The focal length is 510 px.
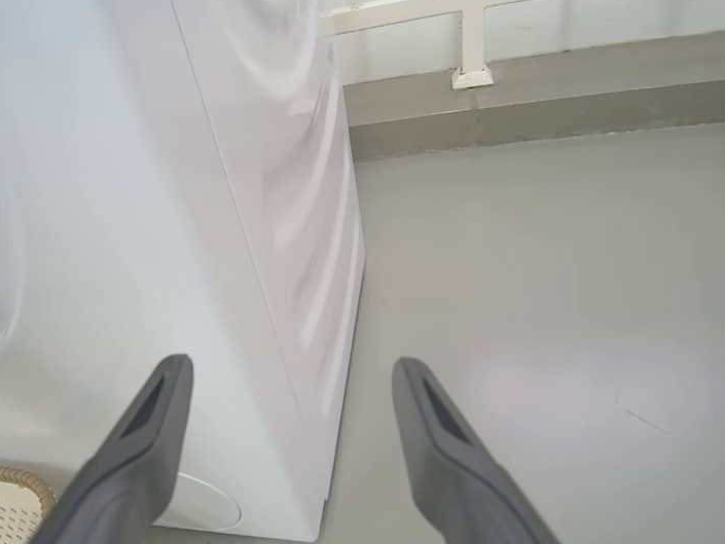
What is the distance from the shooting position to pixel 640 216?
72.6cm

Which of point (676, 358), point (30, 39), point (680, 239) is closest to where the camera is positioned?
point (30, 39)

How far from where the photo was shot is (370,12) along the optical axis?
0.91 metres

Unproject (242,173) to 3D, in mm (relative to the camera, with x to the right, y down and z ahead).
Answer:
(-64, -53, 269)

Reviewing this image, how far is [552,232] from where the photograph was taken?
0.72 metres

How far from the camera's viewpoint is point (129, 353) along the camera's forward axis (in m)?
0.26

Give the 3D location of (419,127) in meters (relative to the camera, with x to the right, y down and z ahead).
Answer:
(0.098, -0.258, 0.945)

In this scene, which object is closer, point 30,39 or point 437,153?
point 30,39

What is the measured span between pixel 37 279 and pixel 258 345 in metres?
0.12

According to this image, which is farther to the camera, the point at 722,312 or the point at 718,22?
the point at 718,22

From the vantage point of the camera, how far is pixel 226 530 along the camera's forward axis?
392 millimetres

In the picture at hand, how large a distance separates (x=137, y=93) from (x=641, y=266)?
2.038ft

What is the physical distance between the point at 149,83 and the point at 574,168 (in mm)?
785

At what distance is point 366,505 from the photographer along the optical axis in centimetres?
44.2

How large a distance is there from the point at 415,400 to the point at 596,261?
0.63 meters

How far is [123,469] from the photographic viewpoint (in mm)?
69

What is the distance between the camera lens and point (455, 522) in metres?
0.08

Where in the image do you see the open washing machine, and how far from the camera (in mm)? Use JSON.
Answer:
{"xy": [82, 175], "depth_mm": 197}
